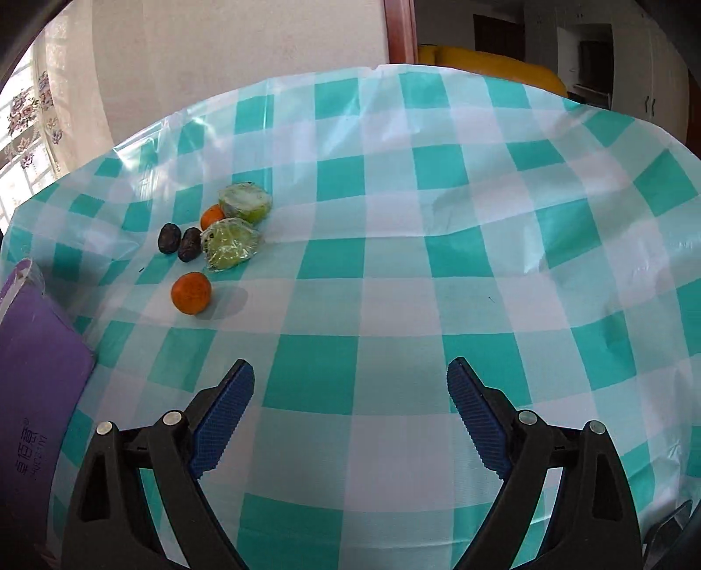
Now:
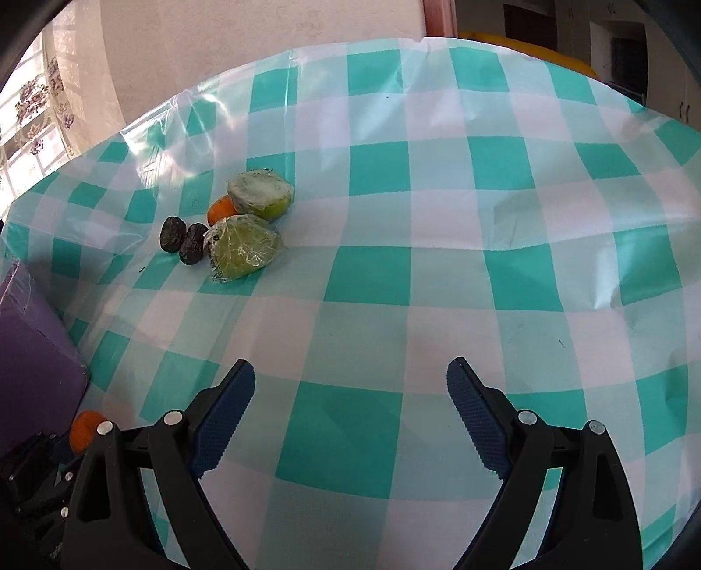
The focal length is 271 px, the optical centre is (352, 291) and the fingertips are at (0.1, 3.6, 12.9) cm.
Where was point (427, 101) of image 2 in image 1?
[379, 121]
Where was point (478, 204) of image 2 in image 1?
[420, 201]
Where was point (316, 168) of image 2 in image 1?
[290, 180]
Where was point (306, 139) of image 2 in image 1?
[282, 157]
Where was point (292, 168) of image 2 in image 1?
[269, 181]
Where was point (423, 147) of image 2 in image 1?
[375, 159]
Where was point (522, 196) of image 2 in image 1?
[457, 191]
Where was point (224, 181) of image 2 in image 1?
[214, 192]
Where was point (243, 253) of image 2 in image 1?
[234, 247]
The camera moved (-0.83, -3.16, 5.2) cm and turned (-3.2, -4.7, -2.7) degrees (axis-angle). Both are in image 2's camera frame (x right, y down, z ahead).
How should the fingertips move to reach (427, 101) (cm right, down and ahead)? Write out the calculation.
Match in image 1: (379, 121)
Lens distortion: too large to triangulate
Depth by eye ≈ 21.0 cm
Right of the camera ≈ 7.3 cm
Down from the camera ≈ -18.5 cm
From the fingertips = (right, down, depth) − fingertips = (7.3, -18.5, 21.0) − (0.1, 3.6, 12.9) = (7.2, -22.1, 8.1) cm
Between the fingers? no
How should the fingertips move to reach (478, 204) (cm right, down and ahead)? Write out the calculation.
Match in image 1: (420, 201)
Lens distortion: too large to triangulate
Depth by eye ≈ 20.2 cm
Right of the camera ≈ 10.6 cm
Down from the camera ≈ -7.3 cm
From the fingertips = (right, down, depth) − fingertips = (10.6, -7.3, 20.2) − (0.1, 3.6, 12.9) = (10.5, -10.9, 7.3) cm
Between the fingers? no
